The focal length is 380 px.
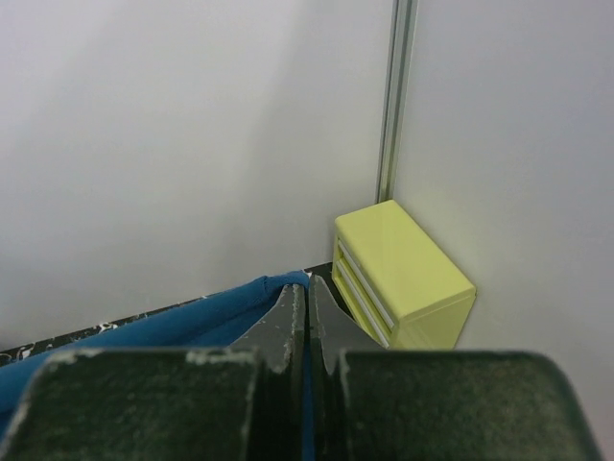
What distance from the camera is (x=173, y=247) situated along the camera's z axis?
77.4 centimetres

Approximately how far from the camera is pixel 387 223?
2.518 ft

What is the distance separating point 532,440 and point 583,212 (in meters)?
0.497

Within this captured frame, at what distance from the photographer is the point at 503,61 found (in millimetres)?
478

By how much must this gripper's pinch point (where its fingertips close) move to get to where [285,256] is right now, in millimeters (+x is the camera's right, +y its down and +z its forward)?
(-59, 34, 752)

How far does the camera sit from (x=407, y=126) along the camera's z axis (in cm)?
71.8

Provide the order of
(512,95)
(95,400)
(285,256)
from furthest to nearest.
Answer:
(285,256), (512,95), (95,400)

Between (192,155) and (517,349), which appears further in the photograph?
(192,155)

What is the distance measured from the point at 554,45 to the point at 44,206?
30.41 inches

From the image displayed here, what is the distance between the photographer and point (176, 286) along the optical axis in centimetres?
84.3

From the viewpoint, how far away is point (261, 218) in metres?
0.805

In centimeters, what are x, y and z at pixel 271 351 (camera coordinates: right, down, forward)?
(-0.8, 2.4, 7.6)

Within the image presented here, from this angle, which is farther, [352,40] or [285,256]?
[285,256]

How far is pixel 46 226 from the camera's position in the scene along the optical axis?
0.653m

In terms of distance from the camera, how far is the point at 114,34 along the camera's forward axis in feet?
1.709

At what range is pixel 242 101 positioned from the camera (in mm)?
638

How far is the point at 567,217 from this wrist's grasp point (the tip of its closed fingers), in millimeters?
430

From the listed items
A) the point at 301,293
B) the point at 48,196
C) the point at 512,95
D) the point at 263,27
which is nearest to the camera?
the point at 301,293

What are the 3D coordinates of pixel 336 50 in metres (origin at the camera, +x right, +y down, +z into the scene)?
(0.043, -0.314, 0.637)

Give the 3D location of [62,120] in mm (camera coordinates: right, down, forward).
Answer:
(-376, -173, 563)

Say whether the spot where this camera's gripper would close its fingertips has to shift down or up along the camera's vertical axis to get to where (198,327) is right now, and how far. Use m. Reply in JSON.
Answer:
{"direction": "down", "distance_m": 0.024}

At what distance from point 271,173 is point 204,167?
13.0cm

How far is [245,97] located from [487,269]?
0.491m

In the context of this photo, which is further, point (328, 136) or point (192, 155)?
point (328, 136)

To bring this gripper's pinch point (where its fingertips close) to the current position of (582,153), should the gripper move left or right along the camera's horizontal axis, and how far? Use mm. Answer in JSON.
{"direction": "right", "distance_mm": 302}

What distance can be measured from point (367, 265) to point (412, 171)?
0.211 meters

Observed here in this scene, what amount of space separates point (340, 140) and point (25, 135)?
20.70 inches
